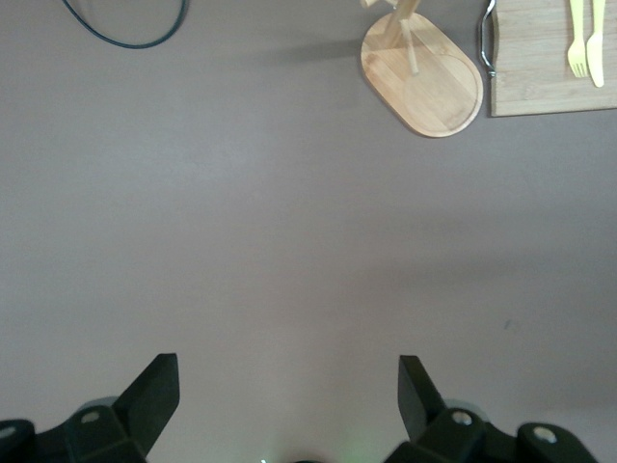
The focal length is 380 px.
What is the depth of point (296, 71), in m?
0.604
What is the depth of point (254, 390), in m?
0.689
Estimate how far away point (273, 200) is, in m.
0.636
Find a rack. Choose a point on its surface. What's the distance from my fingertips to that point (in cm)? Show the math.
Where the fingertips would meet: at (288, 377), depth ≈ 16.4 cm
Rack: at (424, 72), depth ≈ 59.1 cm
Forward = object depth - fingertip depth = 59.1 - 16.4 = 42.7 cm
Right of the fingertips ≈ 19.0 cm
Down from the fingertips ≈ -32.1 cm
Distance = sqrt(forward^2 + right^2 + down^2) = sqrt(42.7^2 + 19.0^2 + (-32.1)^2) = 56.7 cm
